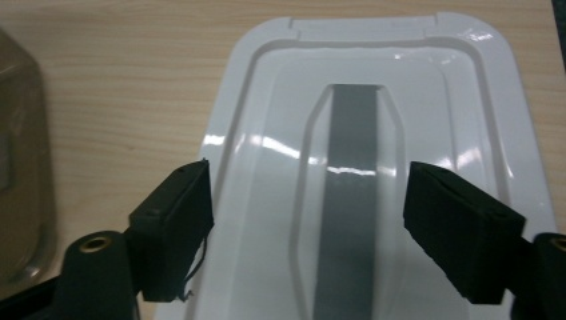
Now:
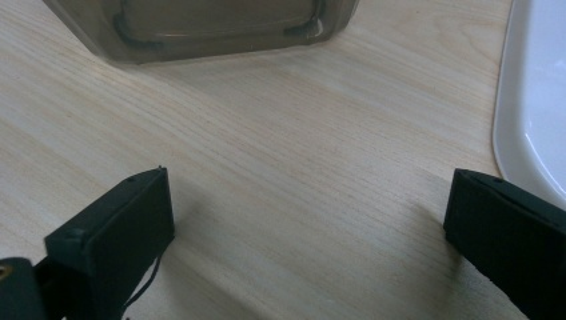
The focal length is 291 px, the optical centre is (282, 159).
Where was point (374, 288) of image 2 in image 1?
out of view
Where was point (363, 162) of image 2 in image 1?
out of view
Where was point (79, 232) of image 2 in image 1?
on the gripper
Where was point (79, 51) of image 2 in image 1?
out of view
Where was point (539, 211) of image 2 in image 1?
on the gripper
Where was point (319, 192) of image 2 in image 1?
out of view
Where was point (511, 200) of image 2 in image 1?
on the gripper
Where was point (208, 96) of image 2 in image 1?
out of view
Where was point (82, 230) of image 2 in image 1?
on the gripper
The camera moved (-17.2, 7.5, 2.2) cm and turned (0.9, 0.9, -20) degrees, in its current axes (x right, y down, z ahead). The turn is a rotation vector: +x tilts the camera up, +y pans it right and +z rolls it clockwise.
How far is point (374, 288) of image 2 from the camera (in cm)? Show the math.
Same point in image 1: out of view, so can't triangulate
Estimated depth ≈ 8.9 cm
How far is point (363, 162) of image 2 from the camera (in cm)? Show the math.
Same point in image 1: out of view, so can't triangulate
Estimated depth ≈ 10.9 cm
